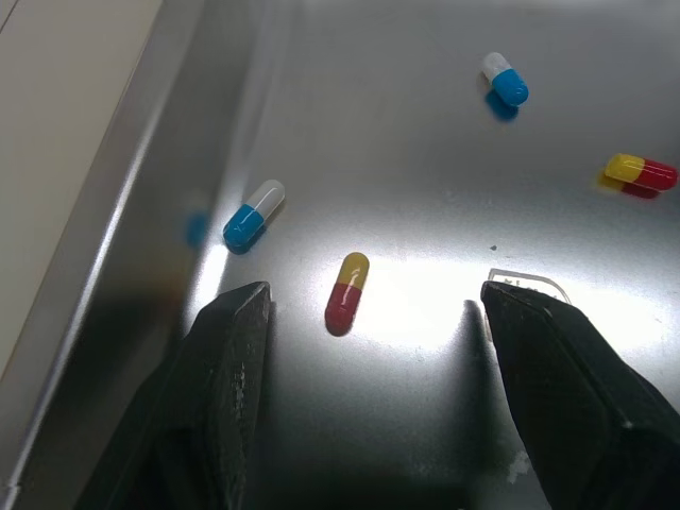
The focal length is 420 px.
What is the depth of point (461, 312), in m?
0.11
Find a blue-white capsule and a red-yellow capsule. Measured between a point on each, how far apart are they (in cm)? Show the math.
Blue-white capsule: at (253, 214), depth ≈ 11.5 cm
Red-yellow capsule: at (346, 291), depth ≈ 10.8 cm
Gap in the image plane ≈ 3.3 cm
Depth gap = 11.5 − 10.8 = 0.7 cm
Distance = √(gap in the image plane² + depth gap²) = √(3.3² + 0.7²) = 3.4 cm
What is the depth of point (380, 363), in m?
0.10
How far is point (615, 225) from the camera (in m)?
0.12
